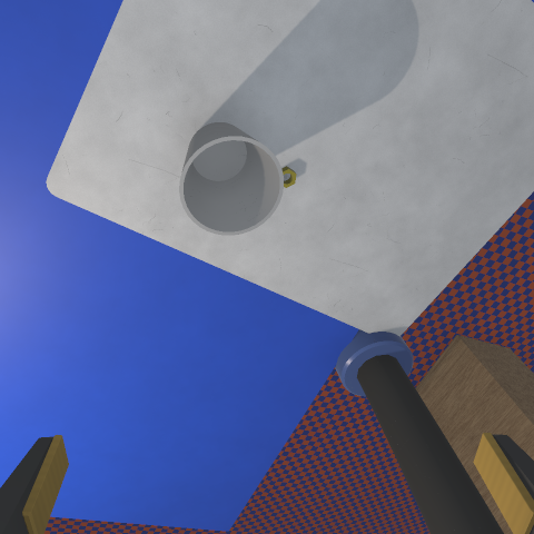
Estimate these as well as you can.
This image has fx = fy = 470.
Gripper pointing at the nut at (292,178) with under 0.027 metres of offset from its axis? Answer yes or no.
No
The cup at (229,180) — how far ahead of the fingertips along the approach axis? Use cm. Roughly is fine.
33
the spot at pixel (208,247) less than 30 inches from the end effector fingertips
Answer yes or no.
Yes
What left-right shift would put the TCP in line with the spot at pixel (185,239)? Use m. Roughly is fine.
0.05 left
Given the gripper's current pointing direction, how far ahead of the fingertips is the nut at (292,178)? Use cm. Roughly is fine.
34
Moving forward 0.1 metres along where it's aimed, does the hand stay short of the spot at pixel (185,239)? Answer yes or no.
Yes
